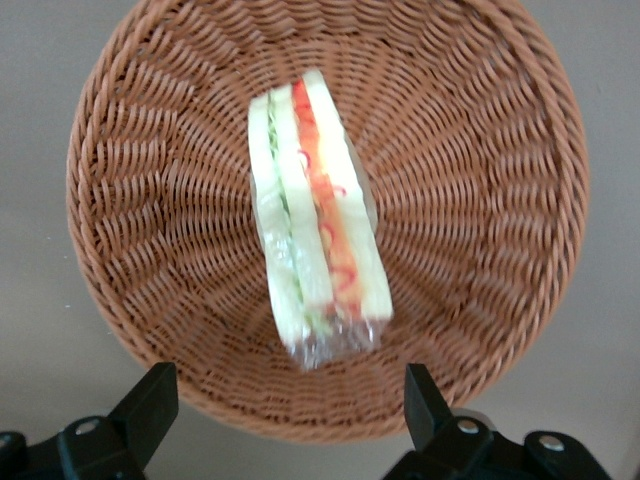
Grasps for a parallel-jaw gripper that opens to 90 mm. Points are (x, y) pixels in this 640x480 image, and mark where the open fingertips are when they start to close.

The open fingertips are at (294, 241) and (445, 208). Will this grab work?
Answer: No

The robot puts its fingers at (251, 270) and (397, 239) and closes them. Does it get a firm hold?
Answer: Yes

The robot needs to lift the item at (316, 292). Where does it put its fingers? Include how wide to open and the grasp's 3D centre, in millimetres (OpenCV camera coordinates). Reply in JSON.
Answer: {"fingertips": [[237, 224], [383, 184]], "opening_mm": 71, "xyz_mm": [-6, -19, 181]}

